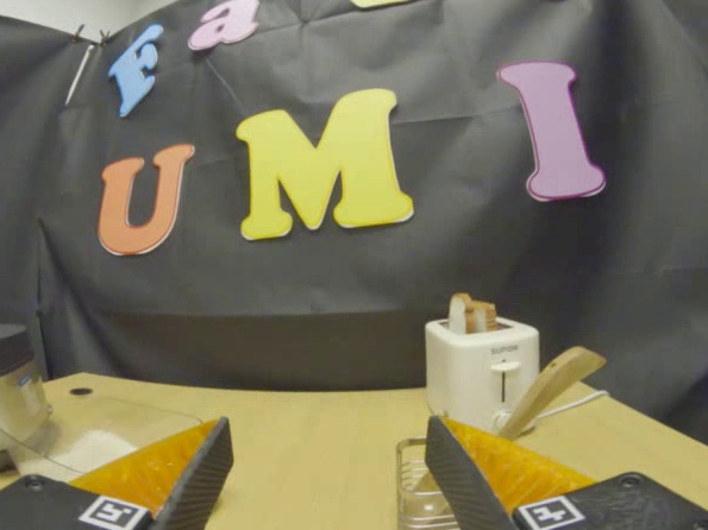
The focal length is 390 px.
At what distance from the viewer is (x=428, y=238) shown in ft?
2.255

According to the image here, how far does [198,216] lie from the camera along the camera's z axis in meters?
0.820

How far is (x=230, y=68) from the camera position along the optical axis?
855 millimetres

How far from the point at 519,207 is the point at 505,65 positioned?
0.343m

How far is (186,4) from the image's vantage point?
37.69 inches

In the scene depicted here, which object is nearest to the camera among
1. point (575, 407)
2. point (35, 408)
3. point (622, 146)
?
point (35, 408)

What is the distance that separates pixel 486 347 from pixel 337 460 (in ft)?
0.792

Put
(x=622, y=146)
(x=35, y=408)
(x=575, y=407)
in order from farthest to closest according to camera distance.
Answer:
(x=622, y=146)
(x=575, y=407)
(x=35, y=408)

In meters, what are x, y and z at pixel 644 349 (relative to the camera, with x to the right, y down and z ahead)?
(0.563, 0.174, 0.581)

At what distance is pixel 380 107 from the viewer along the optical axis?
2.393ft

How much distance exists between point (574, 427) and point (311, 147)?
0.730 metres

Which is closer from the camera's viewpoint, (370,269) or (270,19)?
(370,269)

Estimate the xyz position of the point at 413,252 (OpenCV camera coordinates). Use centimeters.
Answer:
(10.7, -2.7, 69.3)

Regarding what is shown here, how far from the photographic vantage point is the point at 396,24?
0.749 metres

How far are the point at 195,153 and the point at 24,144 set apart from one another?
0.680 meters

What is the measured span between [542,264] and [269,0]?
104.8 cm

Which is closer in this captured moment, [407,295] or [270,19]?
[407,295]

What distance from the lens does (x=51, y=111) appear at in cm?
93.2

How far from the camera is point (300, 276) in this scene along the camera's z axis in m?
0.747

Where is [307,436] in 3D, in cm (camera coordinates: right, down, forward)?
(-6.3, 28.0, 51.2)

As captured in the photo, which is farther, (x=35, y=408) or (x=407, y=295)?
(x=407, y=295)

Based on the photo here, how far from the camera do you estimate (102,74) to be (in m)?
1.003

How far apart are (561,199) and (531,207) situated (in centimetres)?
6.2
